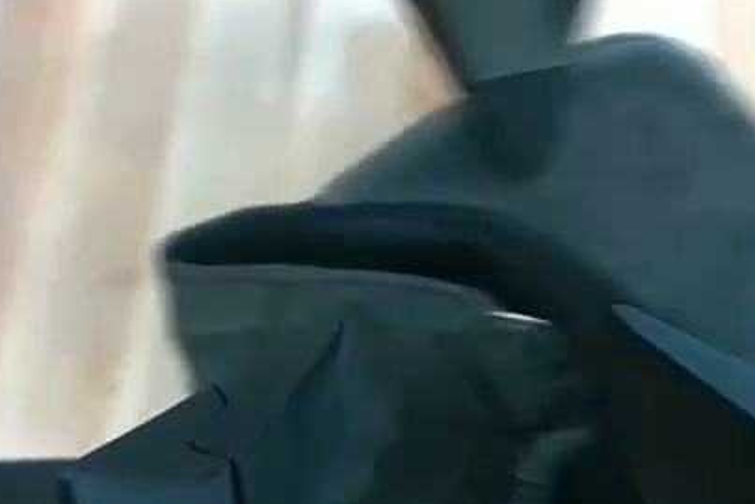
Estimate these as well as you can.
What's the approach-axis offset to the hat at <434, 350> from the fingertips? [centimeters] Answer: 4.8 cm
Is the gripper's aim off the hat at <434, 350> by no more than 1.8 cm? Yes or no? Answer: No
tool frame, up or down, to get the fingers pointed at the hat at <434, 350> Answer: Down
